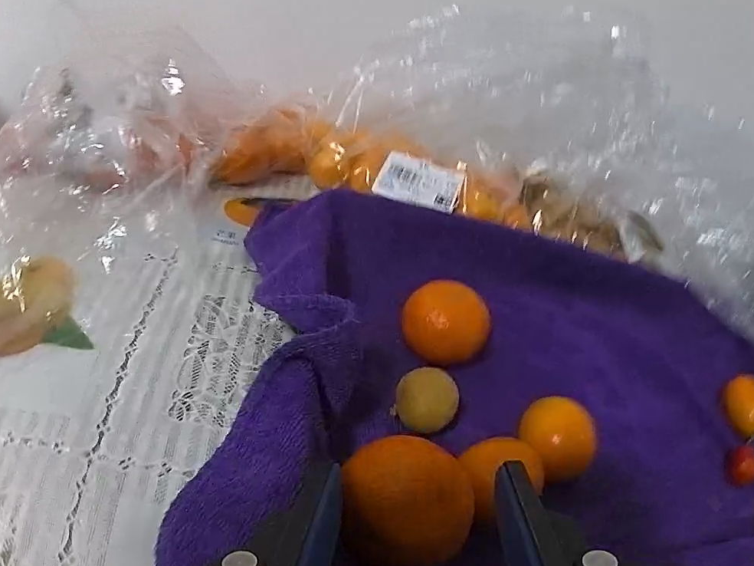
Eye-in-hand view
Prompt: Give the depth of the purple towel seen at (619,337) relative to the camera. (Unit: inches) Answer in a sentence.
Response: From the viewpoint of this photo, the purple towel seen at (619,337) is 11.1 in away.

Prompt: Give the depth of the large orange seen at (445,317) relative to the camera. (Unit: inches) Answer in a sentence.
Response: From the viewpoint of this photo, the large orange seen at (445,317) is 8.0 in away.

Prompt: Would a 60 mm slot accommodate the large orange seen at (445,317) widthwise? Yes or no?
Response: yes

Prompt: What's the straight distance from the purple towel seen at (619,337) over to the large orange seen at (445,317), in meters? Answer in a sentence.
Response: The segment joining the purple towel seen at (619,337) and the large orange seen at (445,317) has a length of 0.141 m.

